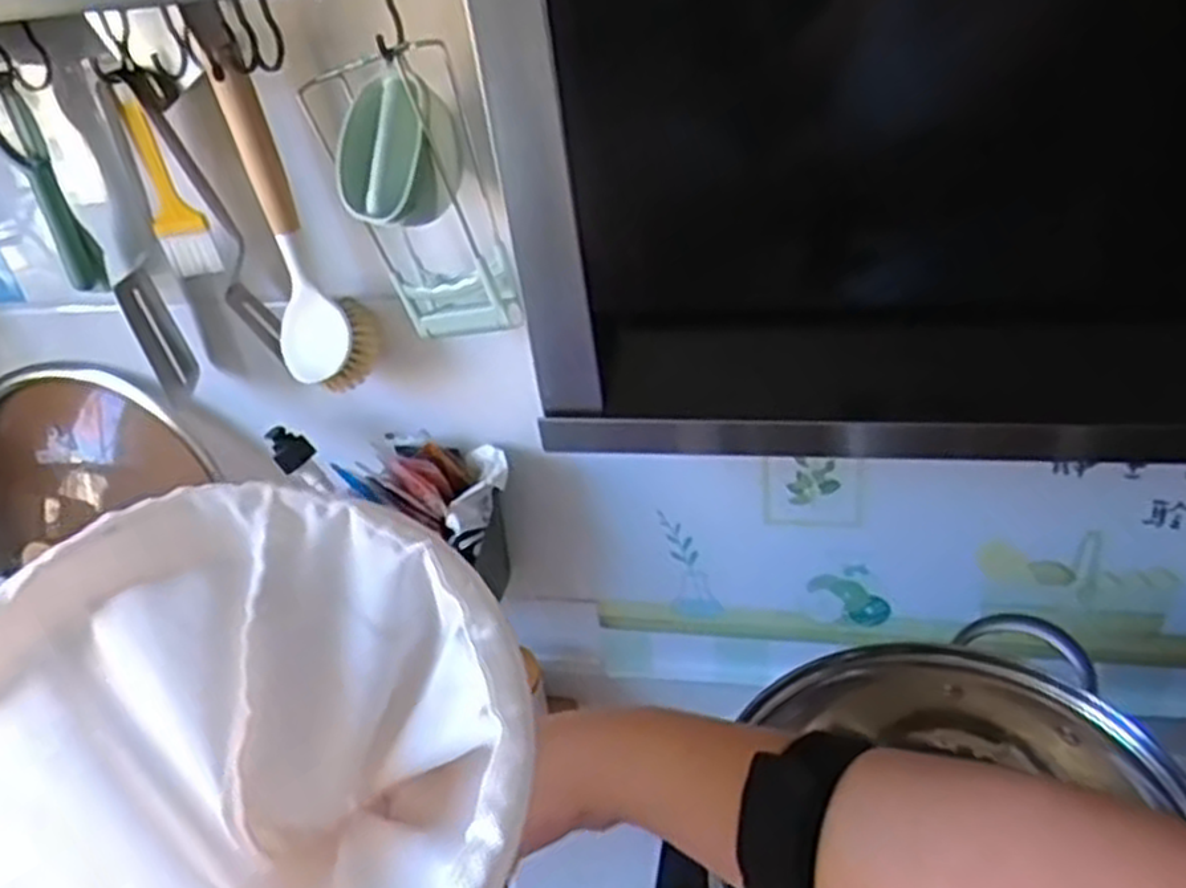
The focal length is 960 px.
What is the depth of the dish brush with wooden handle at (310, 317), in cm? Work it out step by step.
Edges: (247, 74), (331, 389)
Real size across the line of sight ≈ 22.9 cm
Size in pixels = √((331 − 247)² + (389 − 74)²) = 326 px
Depth = focal length × real size ÷ size in pixels = 960 × 22.9 ÷ 326 = 67.4 cm
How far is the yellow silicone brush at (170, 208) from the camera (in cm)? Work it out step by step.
Edges: (123, 98), (205, 275)
Real size across the line of sight ≈ 13.7 cm
Size in pixels = √((205 − 123)² + (275 − 98)²) = 195 px
Depth = focal length × real size ÷ size in pixels = 960 × 13.7 ÷ 195 = 67.4 cm
